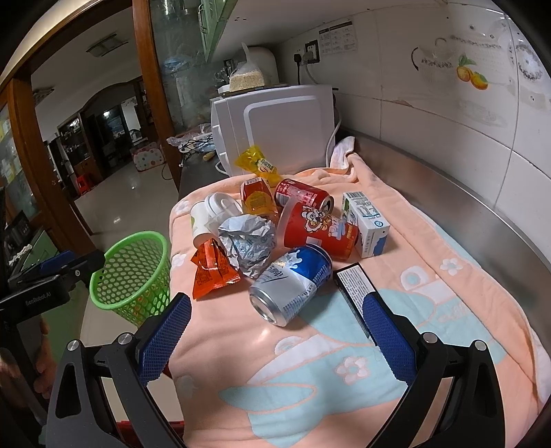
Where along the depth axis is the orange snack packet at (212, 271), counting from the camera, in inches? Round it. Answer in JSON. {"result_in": 12}
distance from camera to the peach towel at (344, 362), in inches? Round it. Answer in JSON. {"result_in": 8}
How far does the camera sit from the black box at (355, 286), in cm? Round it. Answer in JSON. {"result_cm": 27}
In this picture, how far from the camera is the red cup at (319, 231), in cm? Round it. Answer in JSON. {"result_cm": 31}
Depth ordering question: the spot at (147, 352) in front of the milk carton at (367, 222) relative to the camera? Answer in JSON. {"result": true}
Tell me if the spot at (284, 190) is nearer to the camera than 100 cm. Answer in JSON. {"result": true}
